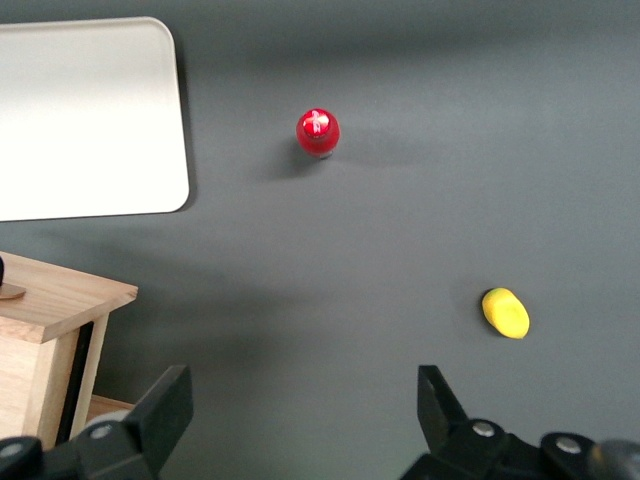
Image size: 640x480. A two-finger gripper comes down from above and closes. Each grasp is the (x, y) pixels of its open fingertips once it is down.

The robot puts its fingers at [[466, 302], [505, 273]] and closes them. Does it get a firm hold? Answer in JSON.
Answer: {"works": false, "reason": "slips"}

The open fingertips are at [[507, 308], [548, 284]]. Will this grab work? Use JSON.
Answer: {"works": false, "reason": "finger_hits_object"}

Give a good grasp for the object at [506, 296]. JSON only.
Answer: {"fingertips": [[480, 323], [521, 299]]}

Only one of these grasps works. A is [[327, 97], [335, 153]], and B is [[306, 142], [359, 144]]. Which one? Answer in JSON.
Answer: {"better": "A", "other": "slips"}

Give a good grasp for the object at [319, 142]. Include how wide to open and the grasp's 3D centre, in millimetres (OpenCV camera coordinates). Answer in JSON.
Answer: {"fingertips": [[288, 132], [341, 130]], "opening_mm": 58, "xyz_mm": [-10, -119, 420]}

